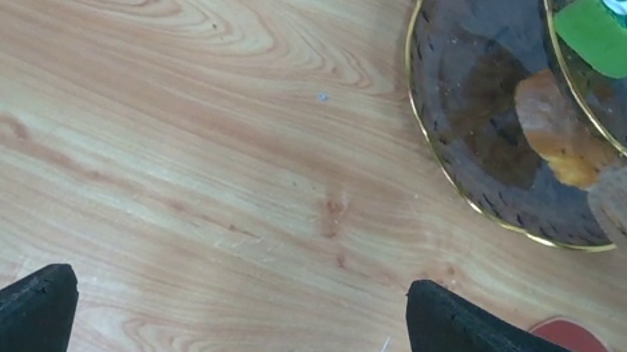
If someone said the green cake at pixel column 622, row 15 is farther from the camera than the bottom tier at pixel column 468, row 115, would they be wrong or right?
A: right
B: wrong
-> B: wrong
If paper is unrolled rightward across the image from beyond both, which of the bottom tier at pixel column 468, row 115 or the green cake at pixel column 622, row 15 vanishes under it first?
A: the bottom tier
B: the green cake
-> A: the bottom tier
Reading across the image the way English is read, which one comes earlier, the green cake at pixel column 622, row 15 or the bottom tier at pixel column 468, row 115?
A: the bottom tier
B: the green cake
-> A: the bottom tier
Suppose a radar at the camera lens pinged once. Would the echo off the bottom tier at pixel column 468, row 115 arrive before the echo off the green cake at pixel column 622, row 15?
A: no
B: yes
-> A: no
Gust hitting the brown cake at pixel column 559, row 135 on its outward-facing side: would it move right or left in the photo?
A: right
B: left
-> B: left
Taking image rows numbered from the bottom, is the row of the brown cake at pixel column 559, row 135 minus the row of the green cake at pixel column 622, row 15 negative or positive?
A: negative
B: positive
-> A: negative
